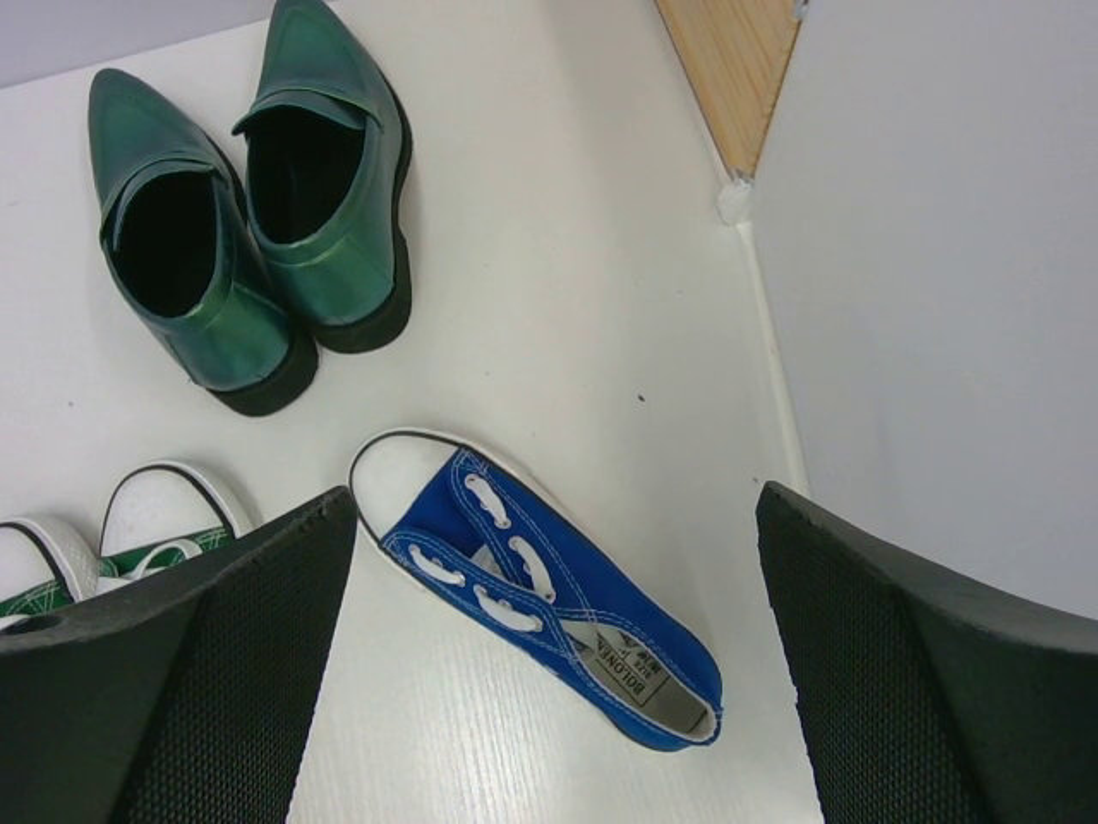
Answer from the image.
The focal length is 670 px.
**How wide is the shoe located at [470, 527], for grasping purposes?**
7.0 centimeters

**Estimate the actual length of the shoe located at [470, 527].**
24.1 centimeters

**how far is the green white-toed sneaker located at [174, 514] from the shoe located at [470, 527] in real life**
17.7 centimeters

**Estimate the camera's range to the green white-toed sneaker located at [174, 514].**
39.0 centimeters

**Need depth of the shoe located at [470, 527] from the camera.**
37.6 centimeters

